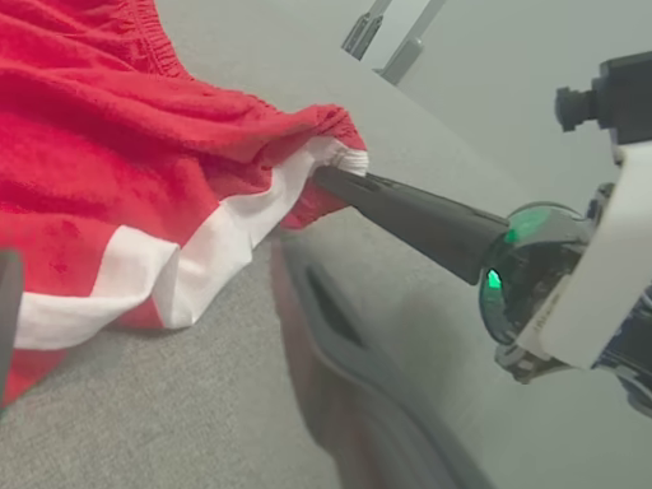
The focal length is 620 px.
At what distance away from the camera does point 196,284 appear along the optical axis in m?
0.238

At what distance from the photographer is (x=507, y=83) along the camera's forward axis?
56.53 inches

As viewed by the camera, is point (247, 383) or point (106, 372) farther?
point (247, 383)

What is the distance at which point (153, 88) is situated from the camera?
26.3 cm

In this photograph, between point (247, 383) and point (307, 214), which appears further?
point (307, 214)

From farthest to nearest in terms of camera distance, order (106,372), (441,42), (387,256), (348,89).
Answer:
(441,42) > (348,89) > (387,256) > (106,372)

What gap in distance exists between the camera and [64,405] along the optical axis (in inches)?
7.27

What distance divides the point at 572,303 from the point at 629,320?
0.076 ft

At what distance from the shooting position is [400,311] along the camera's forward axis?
1.166 feet

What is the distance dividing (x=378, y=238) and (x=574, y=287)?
0.552 feet

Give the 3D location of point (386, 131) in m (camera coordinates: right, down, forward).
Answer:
(0.047, -0.092, 0.536)

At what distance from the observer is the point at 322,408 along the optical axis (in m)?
0.084

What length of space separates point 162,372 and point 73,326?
5.4 cm

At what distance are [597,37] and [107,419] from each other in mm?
1344

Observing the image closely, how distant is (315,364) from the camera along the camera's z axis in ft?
0.274

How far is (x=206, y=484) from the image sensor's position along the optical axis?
0.206m

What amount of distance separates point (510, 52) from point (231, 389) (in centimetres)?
133.6

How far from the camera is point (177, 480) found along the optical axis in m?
0.199

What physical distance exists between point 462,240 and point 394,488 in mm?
214

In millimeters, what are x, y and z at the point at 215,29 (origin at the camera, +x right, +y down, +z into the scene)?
(-85, -171, 487)

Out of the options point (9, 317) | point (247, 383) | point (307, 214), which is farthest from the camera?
point (307, 214)

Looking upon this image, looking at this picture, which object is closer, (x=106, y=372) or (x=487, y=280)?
(x=106, y=372)

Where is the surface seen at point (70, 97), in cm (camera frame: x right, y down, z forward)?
(-9.6, -5.7, 22.5)
